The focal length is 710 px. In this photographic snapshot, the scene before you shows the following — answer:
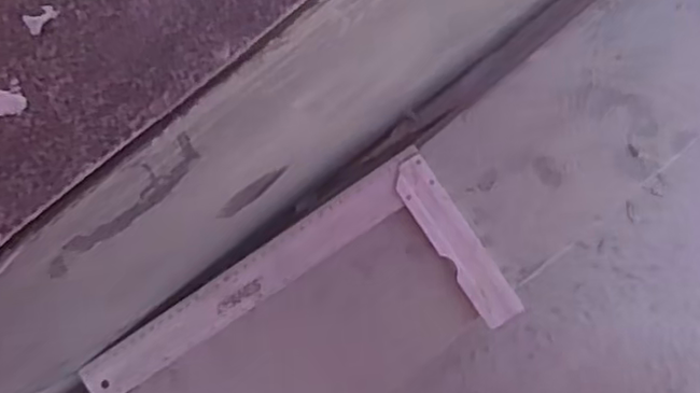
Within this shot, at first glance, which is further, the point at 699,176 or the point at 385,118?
the point at 699,176

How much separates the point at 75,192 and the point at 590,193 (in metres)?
0.441

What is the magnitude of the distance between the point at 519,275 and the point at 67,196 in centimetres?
41.2

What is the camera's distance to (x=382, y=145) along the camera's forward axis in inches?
25.48

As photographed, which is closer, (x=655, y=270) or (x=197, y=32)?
(x=197, y=32)

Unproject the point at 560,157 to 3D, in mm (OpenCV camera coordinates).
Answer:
(180, -33, 602)

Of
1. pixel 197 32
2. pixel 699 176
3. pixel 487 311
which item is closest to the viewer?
pixel 197 32

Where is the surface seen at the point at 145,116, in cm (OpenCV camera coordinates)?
(-8.1, -3.2, 28.4)

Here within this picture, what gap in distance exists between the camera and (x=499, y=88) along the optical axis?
604 mm

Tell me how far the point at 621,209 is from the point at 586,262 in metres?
0.060

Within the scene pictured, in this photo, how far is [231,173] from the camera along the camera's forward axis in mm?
420

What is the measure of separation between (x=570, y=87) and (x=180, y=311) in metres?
0.387

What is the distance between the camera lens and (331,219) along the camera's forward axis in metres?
0.611

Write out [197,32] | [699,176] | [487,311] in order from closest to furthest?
1. [197,32]
2. [487,311]
3. [699,176]

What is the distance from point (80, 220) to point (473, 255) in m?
0.359

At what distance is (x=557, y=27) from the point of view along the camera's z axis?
0.610 meters

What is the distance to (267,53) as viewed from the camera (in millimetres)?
298

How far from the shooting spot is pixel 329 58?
1.188 feet

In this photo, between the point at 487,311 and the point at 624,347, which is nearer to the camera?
the point at 487,311

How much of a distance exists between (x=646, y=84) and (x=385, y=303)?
29.1 centimetres

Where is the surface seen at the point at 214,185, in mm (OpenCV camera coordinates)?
(-80, -6, 420)

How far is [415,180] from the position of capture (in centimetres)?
59.5

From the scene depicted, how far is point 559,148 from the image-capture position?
602 millimetres
